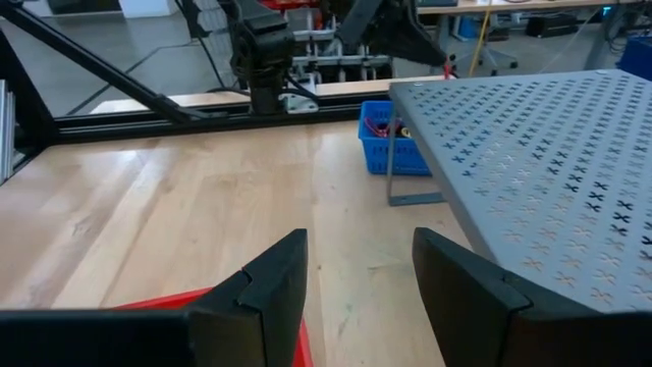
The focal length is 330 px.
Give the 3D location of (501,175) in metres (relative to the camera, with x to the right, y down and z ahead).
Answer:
(0.096, -0.005, 0.181)

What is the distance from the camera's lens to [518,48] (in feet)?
11.639

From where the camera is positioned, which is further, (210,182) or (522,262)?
(210,182)

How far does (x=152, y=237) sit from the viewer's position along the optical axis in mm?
351

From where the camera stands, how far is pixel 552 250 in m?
0.137

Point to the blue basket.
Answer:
[385, 142]

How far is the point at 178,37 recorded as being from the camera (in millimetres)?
4113

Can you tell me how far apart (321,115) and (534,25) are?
4202mm

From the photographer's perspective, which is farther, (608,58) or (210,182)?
(608,58)

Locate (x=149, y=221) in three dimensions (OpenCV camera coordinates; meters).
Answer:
(-0.202, 0.042, 0.371)

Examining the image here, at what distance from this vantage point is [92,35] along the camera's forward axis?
173.59 inches

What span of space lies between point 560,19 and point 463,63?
1393 millimetres

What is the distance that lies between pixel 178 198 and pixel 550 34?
177.79 inches

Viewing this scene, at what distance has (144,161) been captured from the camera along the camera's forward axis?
1.567ft

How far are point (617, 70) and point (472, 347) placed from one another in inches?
13.90

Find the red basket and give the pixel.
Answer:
[183,300]

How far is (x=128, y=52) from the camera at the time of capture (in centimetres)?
365.6

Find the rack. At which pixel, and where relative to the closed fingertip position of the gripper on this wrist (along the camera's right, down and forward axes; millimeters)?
(530, 153), offset (111, -37, 88)

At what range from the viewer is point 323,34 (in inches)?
76.20

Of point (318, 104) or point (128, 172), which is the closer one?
point (128, 172)
